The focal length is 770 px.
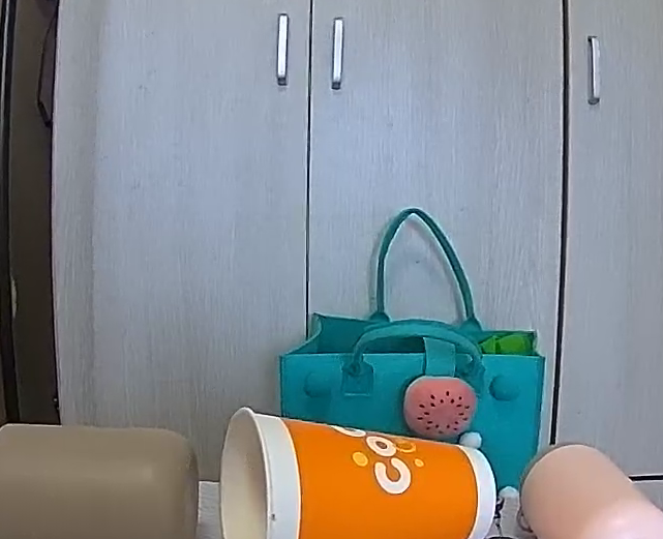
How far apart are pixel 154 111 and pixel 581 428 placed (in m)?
0.74

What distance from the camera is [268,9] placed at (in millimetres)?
997

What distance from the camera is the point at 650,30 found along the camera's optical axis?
1019 millimetres

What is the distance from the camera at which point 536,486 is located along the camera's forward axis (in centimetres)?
40.0

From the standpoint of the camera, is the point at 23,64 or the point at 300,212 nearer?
the point at 300,212

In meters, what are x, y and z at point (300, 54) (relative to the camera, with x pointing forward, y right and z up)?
(1.003, -0.043, 0.289)

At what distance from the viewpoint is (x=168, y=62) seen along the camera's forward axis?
1.00 metres

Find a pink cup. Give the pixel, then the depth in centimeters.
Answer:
(598, 526), 32.6 centimeters

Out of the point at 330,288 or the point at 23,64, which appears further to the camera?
the point at 23,64

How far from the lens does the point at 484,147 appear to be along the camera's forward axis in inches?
40.10

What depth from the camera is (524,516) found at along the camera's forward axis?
409mm

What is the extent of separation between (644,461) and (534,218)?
0.40m

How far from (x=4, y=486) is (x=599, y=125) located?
0.92 meters

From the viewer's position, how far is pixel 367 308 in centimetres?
101.9

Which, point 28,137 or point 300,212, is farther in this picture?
point 28,137

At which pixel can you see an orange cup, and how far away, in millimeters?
(360, 500), 356 millimeters

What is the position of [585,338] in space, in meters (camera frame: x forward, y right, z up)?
(1.037, 0.355, -0.089)

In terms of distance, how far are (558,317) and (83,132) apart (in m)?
0.69

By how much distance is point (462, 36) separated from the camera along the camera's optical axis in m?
1.01
